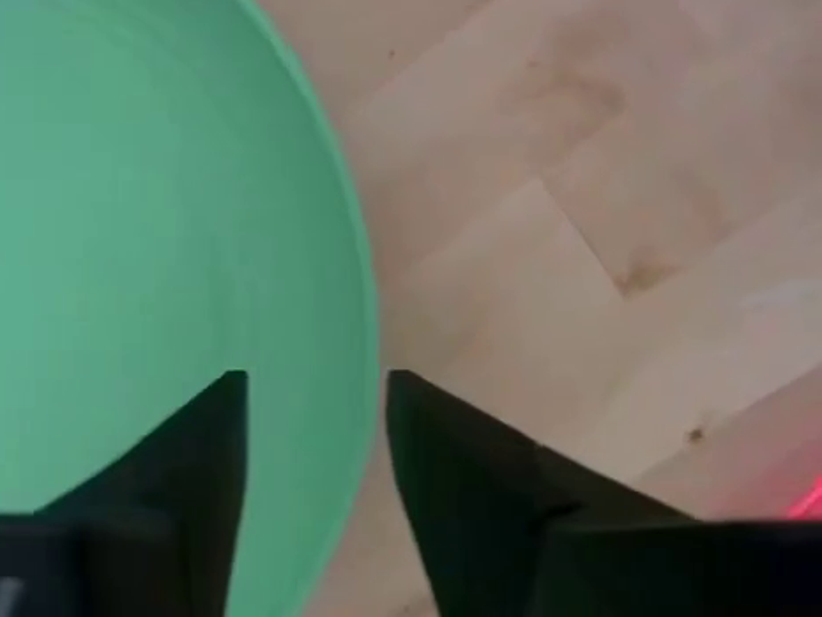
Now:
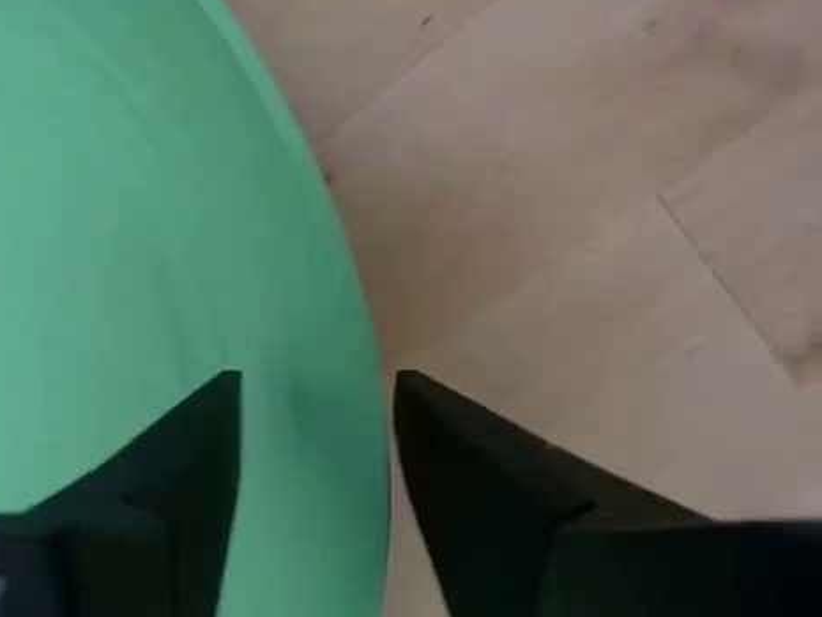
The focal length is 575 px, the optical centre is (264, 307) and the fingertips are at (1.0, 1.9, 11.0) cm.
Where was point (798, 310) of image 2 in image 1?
[626, 248]
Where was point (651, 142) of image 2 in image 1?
[533, 142]
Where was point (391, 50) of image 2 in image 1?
[370, 70]
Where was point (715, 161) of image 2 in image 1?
[572, 155]
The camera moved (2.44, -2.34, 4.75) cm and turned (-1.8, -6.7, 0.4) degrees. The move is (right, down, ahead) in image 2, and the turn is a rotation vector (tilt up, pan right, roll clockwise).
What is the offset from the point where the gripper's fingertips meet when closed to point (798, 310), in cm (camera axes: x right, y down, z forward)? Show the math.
Match in image 1: (626, 248)
Lens distortion: small
With the camera's turn undone = (626, 248) rotated by (1.8, 6.7, -0.4) degrees = (729, 221)
Parallax in y = 221 - 310 = -89 px
Pixels from centre = 221 - 307 = -86 px
Depth = (focal length * move down - pixels from centre * move ahead) / parallax = (575 * (-2.34) - (-86) * 4.75) / (-89) = (-1345.5 - (-408.5)) / (-89) = -937 / (-89) = 10.5 cm
Right of the camera ~ 9.9 cm
Down from the camera ~ 0.1 cm
Offset = (right, down, depth) - fingertips = (9.9, 0.1, 10.5) - (1.0, 1.9, 11.0) = (8.9, -1.8, -0.5) cm
Between the fingers? no
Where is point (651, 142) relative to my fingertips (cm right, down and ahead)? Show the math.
Match in image 1: (533, 142)
Lens distortion: small
With the camera's turn undone = (533, 142) rotated by (1.8, 6.7, -0.4) degrees = (622, 108)
Parallax in y = 108 - 142 = -34 px
Pixels from centre = 108 - 307 = -199 px
Depth = (focal length * move down - pixels from centre * move ahead) / parallax = (575 * (-2.34) - (-199) * 4.75) / (-34) = (-1345.5 - (-945.25)) / (-34) = -400.25 / (-34) = 11.8 cm
Right of the camera = (x - centre x) * depth / focal length = (651 - 264) * 11.8 / 575 = 7.9 cm
Down from the camera = (y - centre y) * depth / focal length = (142 - 307) * 11.8 / 575 = -3.4 cm
Offset = (right, down, depth) - fingertips = (7.9, -3.4, 11.8) - (1.0, 1.9, 11.0) = (6.9, -5.3, 0.8) cm
Between the fingers? no
